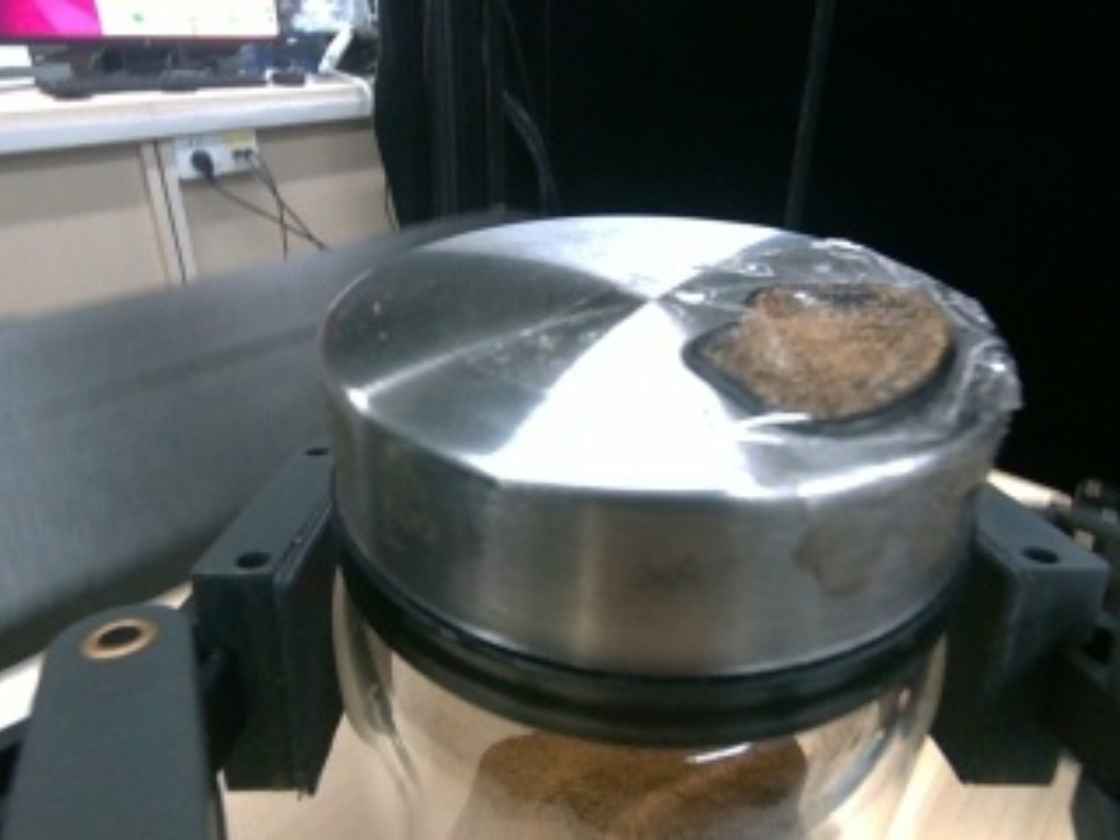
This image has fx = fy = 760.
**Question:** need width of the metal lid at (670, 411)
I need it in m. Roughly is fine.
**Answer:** Roughly 0.06m

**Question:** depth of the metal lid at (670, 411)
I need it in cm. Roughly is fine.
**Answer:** Roughly 6cm

